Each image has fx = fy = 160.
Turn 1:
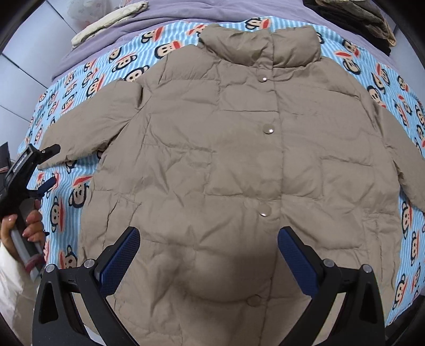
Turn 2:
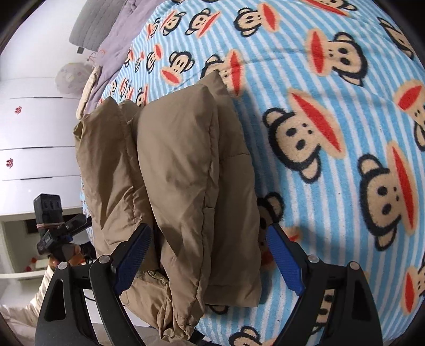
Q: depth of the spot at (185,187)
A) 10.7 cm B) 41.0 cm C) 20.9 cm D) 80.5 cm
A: A
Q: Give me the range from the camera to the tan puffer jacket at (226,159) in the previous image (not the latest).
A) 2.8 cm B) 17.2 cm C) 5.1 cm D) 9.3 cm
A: B
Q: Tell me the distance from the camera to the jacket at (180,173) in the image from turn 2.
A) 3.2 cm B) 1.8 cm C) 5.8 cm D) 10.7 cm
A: D
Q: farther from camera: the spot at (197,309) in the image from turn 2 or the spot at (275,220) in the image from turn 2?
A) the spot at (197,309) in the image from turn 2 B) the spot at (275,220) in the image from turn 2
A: B
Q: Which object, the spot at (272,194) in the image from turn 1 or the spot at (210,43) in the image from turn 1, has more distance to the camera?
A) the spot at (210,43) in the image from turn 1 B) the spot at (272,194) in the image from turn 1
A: A
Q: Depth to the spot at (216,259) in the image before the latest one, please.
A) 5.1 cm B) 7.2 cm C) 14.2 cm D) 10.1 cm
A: C
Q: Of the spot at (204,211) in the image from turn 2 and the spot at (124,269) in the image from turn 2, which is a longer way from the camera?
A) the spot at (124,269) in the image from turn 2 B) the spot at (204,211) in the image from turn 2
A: B
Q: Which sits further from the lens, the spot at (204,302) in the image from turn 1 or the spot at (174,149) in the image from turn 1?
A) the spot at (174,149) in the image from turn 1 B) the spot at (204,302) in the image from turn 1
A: A
